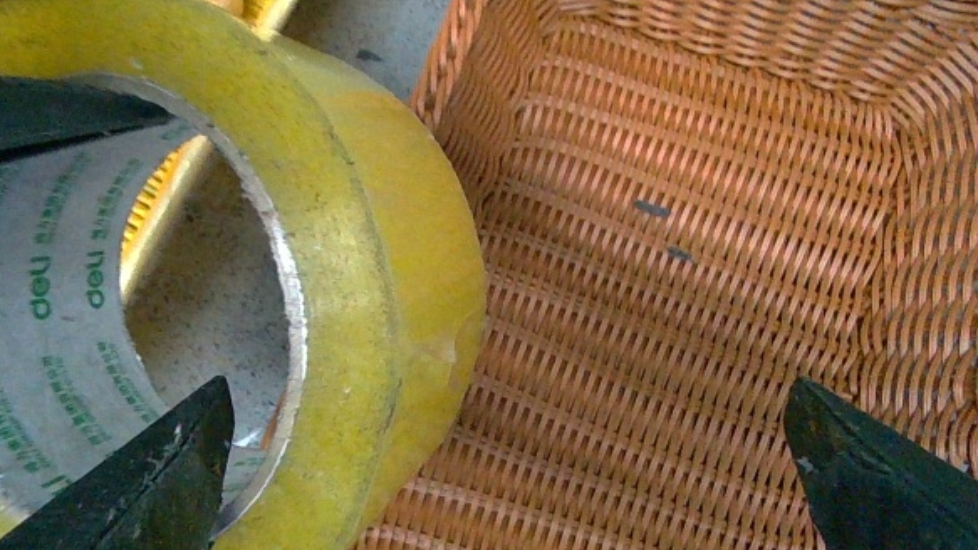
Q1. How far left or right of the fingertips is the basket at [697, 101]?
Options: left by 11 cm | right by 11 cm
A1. right by 11 cm

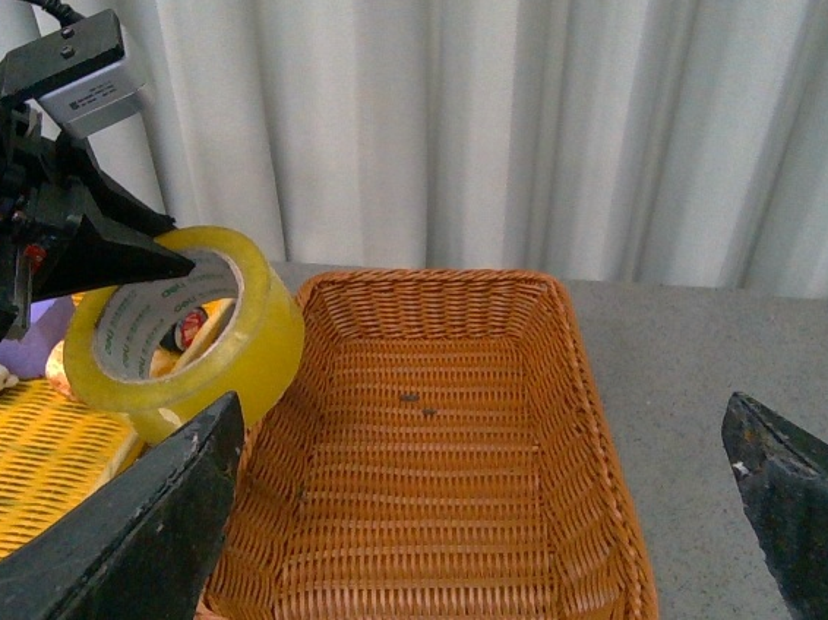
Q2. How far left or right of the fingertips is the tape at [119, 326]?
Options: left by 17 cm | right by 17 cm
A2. left by 17 cm

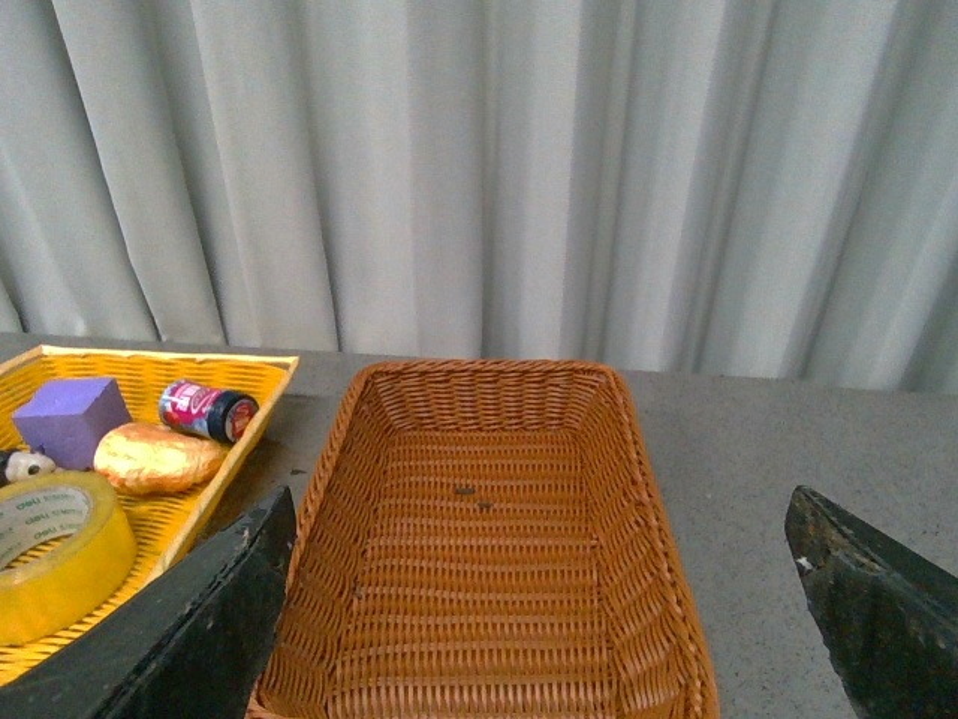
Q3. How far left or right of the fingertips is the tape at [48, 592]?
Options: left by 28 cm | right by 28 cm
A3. left by 28 cm

